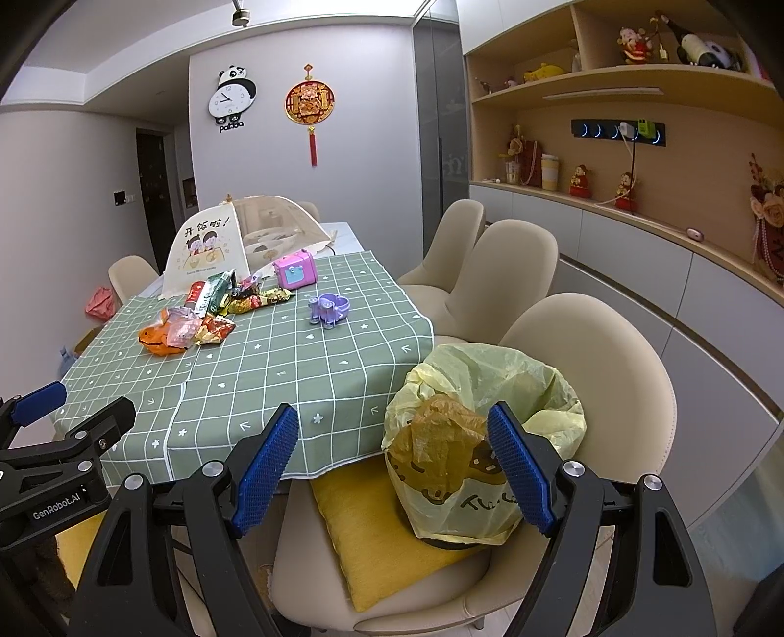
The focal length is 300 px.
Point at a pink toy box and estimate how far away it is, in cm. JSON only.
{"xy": [295, 270], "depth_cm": 68.6}
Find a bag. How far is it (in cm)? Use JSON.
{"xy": [453, 489], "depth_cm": 26.6}
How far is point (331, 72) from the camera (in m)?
1.619
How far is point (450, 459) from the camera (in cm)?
25.6
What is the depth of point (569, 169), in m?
1.050
